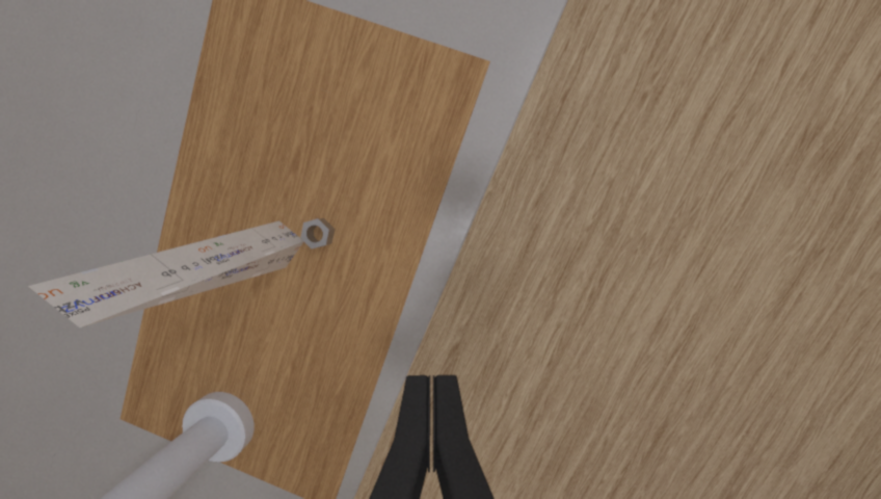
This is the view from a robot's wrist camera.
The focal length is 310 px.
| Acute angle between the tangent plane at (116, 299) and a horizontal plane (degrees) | 78 |
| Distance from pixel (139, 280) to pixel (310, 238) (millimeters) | 162 |
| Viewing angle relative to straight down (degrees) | 9 |
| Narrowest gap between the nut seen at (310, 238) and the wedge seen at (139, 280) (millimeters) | 7 |
